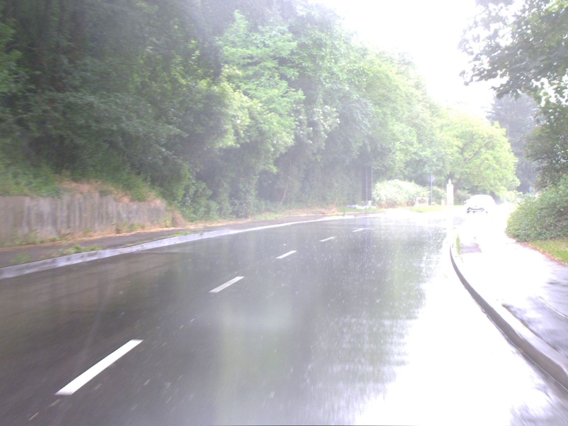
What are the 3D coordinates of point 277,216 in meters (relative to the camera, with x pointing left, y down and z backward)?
(0.29, 0.15, -57.51)

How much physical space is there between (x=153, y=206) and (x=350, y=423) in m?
30.1

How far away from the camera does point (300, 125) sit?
2355 inches

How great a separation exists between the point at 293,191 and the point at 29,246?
125 ft

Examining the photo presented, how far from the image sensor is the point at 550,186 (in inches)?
1414

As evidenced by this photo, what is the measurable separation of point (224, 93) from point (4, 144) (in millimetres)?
14938

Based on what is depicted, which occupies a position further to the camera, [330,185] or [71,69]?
[330,185]

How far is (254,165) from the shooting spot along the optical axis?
53.8 m

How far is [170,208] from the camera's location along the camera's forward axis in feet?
131

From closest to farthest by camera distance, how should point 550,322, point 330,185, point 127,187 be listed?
point 550,322 < point 127,187 < point 330,185

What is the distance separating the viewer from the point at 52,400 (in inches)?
342

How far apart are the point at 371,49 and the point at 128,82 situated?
109 feet

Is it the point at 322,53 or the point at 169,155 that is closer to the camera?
the point at 169,155

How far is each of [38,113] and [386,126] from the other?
40263mm

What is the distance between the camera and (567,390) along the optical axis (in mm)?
9629

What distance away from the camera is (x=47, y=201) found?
28365 millimetres

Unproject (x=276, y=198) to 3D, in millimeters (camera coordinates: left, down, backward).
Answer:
(360, -709, -61510)

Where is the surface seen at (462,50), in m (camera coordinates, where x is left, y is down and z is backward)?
(-2.48, -2.25, -16.92)

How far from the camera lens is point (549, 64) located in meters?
15.9

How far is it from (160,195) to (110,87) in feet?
18.3

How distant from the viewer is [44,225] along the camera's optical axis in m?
28.2

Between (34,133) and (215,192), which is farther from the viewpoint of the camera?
(215,192)

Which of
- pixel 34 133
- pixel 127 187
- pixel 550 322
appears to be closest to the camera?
pixel 550 322
